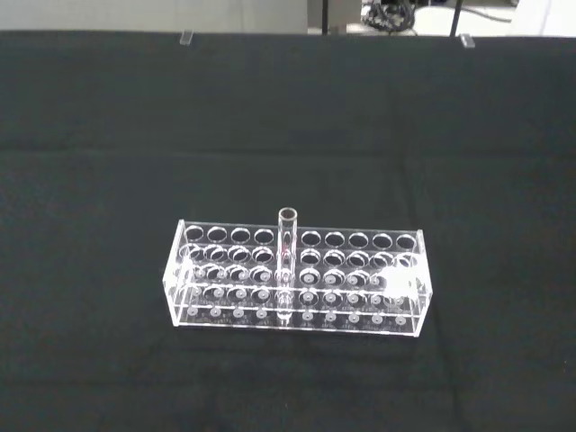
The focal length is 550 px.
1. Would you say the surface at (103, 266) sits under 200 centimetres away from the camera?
Yes
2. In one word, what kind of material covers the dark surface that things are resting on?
Cloth
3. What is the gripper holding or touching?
No gripper is visible in the photo, so nothing is seen being held or touched.
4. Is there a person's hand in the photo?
No, there is no hand.
